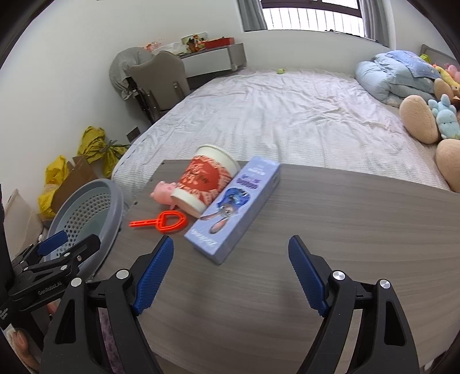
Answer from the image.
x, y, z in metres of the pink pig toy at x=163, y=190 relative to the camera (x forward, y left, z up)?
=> (0.243, 0.096, 0.009)
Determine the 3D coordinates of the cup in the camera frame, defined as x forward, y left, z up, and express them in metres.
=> (0.216, 0.023, 0.033)
